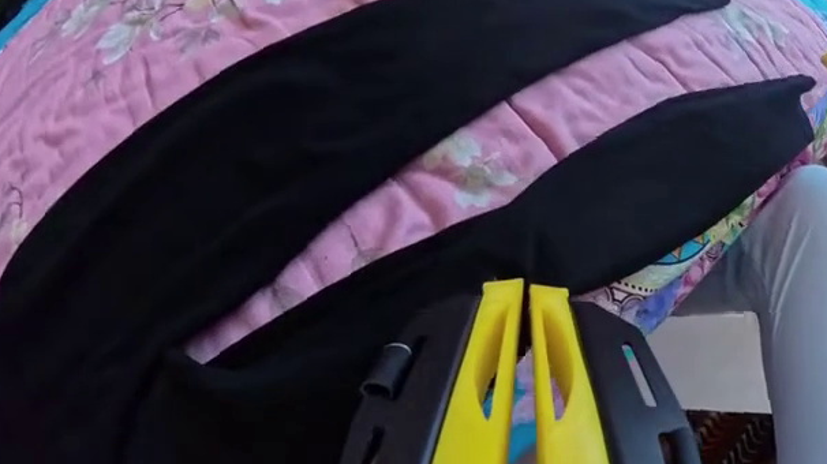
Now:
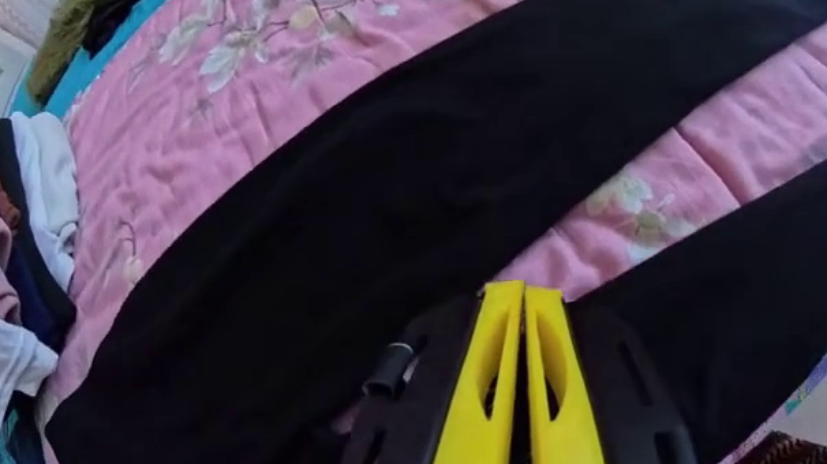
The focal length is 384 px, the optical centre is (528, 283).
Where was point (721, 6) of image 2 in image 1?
[562, 7]
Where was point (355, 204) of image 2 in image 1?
[223, 157]
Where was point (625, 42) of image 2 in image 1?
[471, 33]
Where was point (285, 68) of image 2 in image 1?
[175, 45]
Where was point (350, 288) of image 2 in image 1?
[211, 229]
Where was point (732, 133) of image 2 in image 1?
[557, 106]
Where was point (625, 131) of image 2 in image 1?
[461, 102]
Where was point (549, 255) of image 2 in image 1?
[388, 201]
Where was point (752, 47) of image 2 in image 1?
[585, 41]
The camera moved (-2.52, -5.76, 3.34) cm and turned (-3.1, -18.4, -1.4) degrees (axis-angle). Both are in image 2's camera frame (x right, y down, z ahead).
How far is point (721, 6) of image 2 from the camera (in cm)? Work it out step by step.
Same point in image 1: (562, 7)
Lens distortion: too large to triangulate
Depth: about 26.6 cm
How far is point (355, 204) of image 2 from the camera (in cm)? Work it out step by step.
Same point in image 1: (223, 157)
Lens distortion: too large to triangulate
Depth: about 24.5 cm
